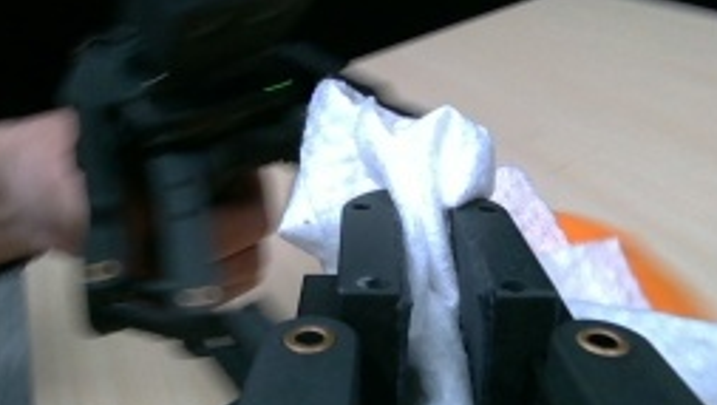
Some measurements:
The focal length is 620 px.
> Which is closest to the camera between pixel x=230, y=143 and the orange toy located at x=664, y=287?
pixel x=230, y=143
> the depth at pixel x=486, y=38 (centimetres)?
59
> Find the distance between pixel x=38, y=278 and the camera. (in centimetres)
38
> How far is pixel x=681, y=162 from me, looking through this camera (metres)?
0.37
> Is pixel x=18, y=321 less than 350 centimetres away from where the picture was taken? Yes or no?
yes
